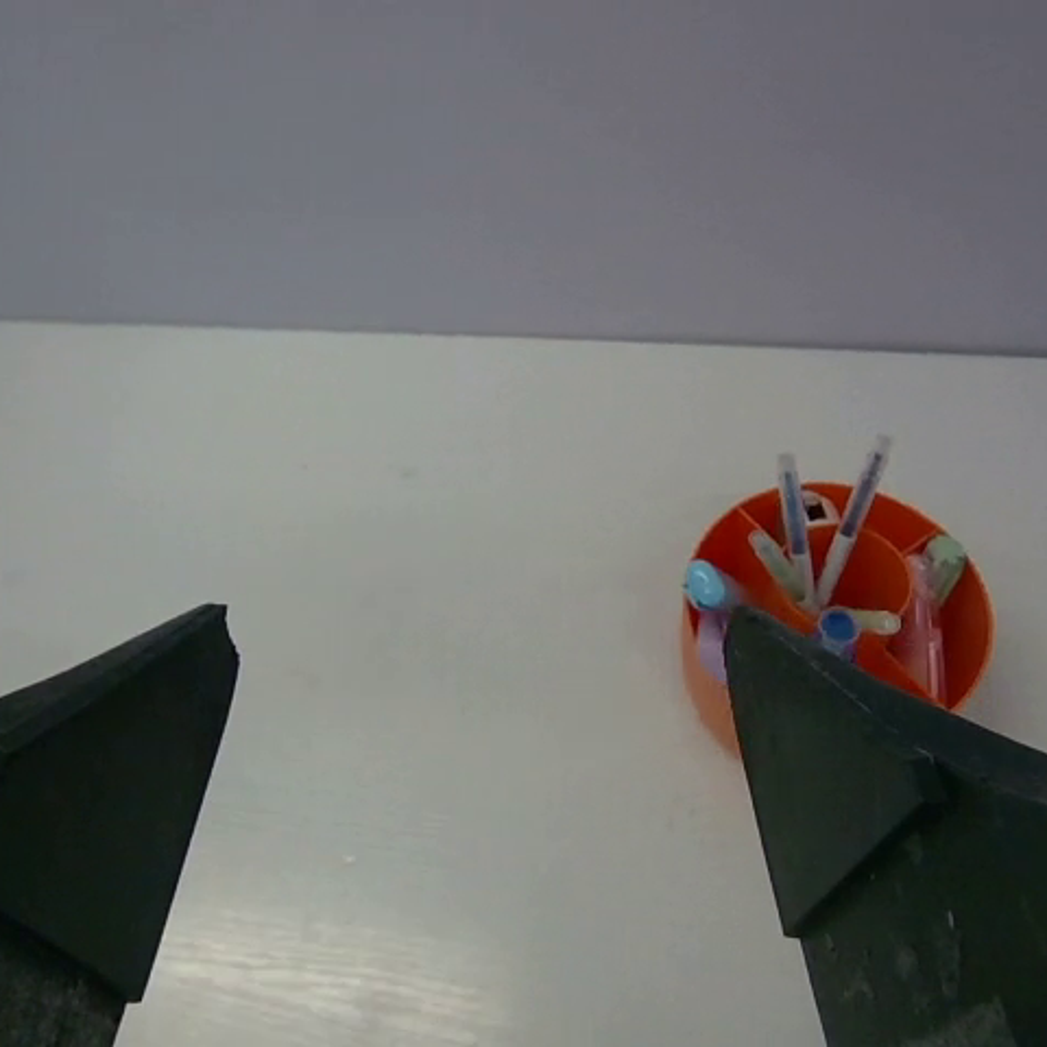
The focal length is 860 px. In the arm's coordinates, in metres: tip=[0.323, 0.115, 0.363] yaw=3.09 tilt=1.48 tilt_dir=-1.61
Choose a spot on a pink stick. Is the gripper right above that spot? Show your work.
Pink stick: at (923, 638)
Spot straight below the gripper: (590, 944)
Offset right in the picture ≈ 0.169 m
Offset up in the picture ≈ 0.116 m
Picture right, in the arm's axes = (cos(yaw), sin(yaw)) = (cos(3.09), sin(3.09)) = (-0.999, 0.052)
Picture up, in the arm's axes = (-sin(yaw), cos(yaw)) = (-0.052, -0.999)
Move = offset right × picture right + offset up × picture up = 0.169 × (-0.999, 0.052) + 0.116 × (-0.052, -0.999) = (-0.175, -0.107) m
Goal = tip + move = (0.323, 0.115) + (-0.175, -0.107) = (0.148, 0.008) m
Length of the move = √((-0.175)² + (-0.107)²) = 0.205 m
Lined up (within 0.02 m)? 0.205 ≥ 0.02, so no
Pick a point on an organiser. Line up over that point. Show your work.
Organiser: at (969, 631)
Spot straight below the gripper: (590, 944)
Offset right in the picture ≈ 0.195 m
Offset up in the picture ≈ 0.121 m
Picture right, in the arm's axes = (cos(yaw), sin(yaw)) = (cos(3.09), sin(3.09)) = (-0.999, 0.052)
Picture up, in the arm's axes = (-sin(yaw), cos(yaw)) = (-0.052, -0.999)
Move = offset right × picture right + offset up × picture up = 0.195 × (-0.999, 0.052) + 0.121 × (-0.052, -0.999) = (-0.201, -0.111) m
Goal = tip + move = (0.323, 0.115) + (-0.201, -0.111) = (0.122, 0.004) m
Length of the move = √((-0.201)² + (-0.111)²) = 0.230 m
Lined up before the move (within 0.02 m)? 0.230 ≥ 0.02, so no
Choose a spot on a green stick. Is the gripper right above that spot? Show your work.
Green stick: at (943, 563)
Spot straight below the gripper: (590, 944)
Offset right in the picture ≈ 0.186 m
Offset up in the picture ≈ 0.150 m
Picture right, in the arm's axes = (cos(yaw), sin(yaw)) = (cos(3.09), sin(3.09)) = (-0.999, 0.052)
Picture up, in the arm's axes = (-sin(yaw), cos(yaw)) = (-0.052, -0.999)
Move = offset right × picture right + offset up × picture up = 0.186 × (-0.999, 0.052) + 0.150 × (-0.052, -0.999) = (-0.194, -0.140) m
Goal = tip + move = (0.323, 0.115) + (-0.194, -0.140) = (0.129, -0.025) m
Length of the move = √((-0.194)² + (-0.140)²) = 0.239 m
Lined up (within 0.02 m)? 0.239 ≥ 0.02, so no
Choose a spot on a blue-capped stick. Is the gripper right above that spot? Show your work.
Blue-capped stick: at (705, 585)
Spot straight below the gripper: (590, 944)
Offset right in the picture ≈ 0.068 m
Offset up in the picture ≈ 0.137 m
Picture right, in the arm's axes = (cos(yaw), sin(yaw)) = (cos(3.09), sin(3.09)) = (-0.999, 0.052)
Picture up, in the arm's axes = (-sin(yaw), cos(yaw)) = (-0.052, -0.999)
Move = offset right × picture right + offset up × picture up = 0.068 × (-0.999, 0.052) + 0.137 × (-0.052, -0.999) = (-0.075, -0.133) m
Goal = tip + move = (0.323, 0.115) + (-0.075, -0.133) = (0.248, -0.018) m
Length of the move = √((-0.075)² + (-0.133)²) = 0.153 m
Lined up (within 0.02 m)? 0.153 ≥ 0.02, so no
